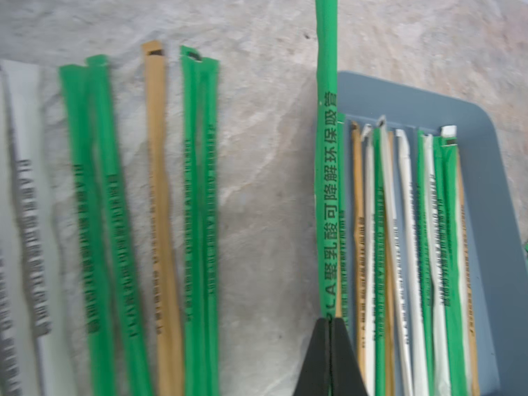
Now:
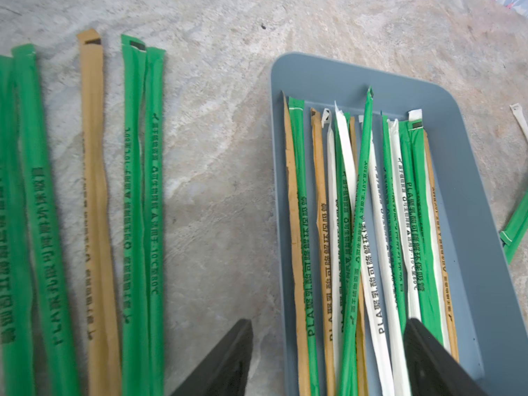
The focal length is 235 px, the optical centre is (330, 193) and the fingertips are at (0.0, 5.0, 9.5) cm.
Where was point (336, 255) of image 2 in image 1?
[371, 267]
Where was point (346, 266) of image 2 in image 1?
[379, 278]
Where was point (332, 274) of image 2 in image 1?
[367, 286]
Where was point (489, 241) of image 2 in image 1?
[515, 258]
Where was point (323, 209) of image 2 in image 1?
[360, 222]
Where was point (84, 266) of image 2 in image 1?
[151, 267]
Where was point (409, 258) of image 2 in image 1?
[437, 274]
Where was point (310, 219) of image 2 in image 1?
[348, 232]
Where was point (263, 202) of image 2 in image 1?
[304, 212]
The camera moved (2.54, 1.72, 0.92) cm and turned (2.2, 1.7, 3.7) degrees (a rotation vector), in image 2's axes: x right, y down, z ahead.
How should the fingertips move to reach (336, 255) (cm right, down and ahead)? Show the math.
Same point in image 1: (371, 267)
Lens distortion: small
Corrected for the turn = (371, 267) rotated by (-2.2, -1.7, -3.7) degrees = (369, 274)
Shift in x = 369 − 336 = 33 px
Pixels from centre = 369 − 330 = 39 px
Depth = (focal length × move right − pixels from centre × move ahead) ÷ shift = (235 × 2.54 − 39 × 0.92) ÷ 33 = (596.9 − 35.88) ÷ 33 = 561.02 ÷ 33 = 17.0 cm
Right of the camera ≈ 0.4 cm
Down from the camera ≈ 4.2 cm
From the fingertips = (right, down, depth) − fingertips = (0.4, 4.2, 17.0) − (0.0, 5.0, 9.5) = (0.4, -0.8, 7.5) cm
Would the fingertips close on that exact spot? no
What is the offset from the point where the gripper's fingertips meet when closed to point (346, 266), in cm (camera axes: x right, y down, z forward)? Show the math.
Same point in image 1: (379, 278)
Lens distortion: small
Corrected for the turn = (379, 278) rotated by (-2.2, -1.7, -3.7) degrees = (378, 285)
Shift in x = 378 − 346 = 32 px
Pixels from centre = 378 − 330 = 48 px
Depth = (focal length × move right − pixels from centre × move ahead) ÷ shift = (235 × 2.54 − 48 × 0.92) ÷ 32 = (596.9 − 44.16) ÷ 32 = 552.74 ÷ 32 = 17.3 cm
Right of the camera ≈ 1.2 cm
Down from the camera ≈ 5.0 cm
From the fingertips = (right, down, depth) − fingertips = (1.2, 5.0, 17.3) − (0.0, 5.0, 9.5) = (1.2, 0.0, 7.8) cm
Would the fingertips close on that exact spot? no
